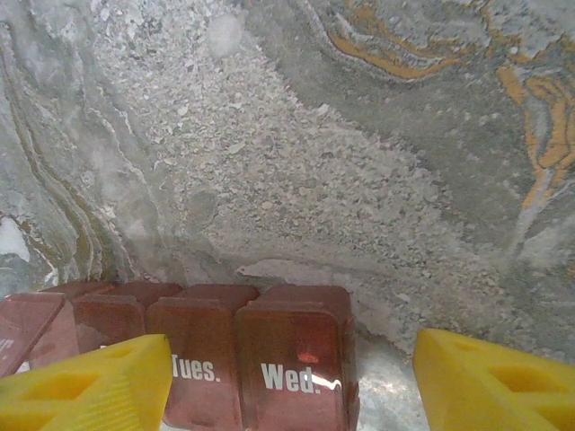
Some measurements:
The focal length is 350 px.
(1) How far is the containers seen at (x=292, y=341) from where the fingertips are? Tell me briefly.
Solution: Straight-line range from the fingertips to the containers seen at (x=292, y=341): 8 mm.
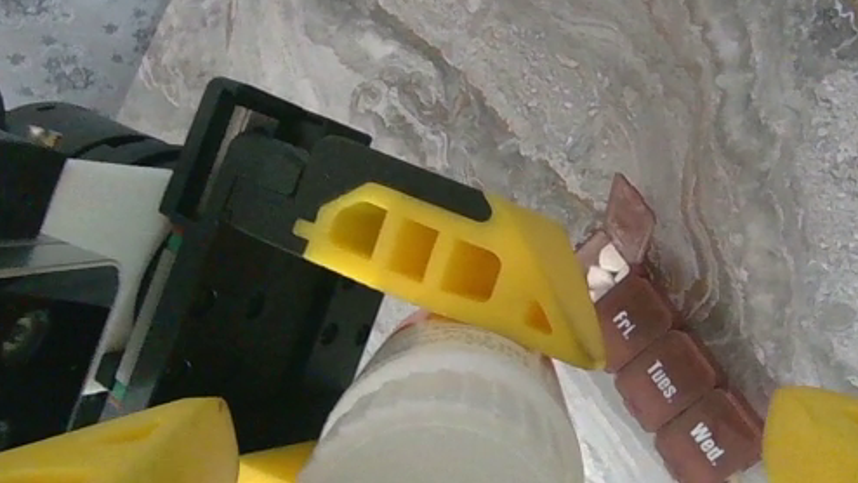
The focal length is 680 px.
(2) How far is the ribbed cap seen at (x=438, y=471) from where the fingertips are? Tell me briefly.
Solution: Straight-line range from the fingertips to the ribbed cap seen at (x=438, y=471): 12 mm.
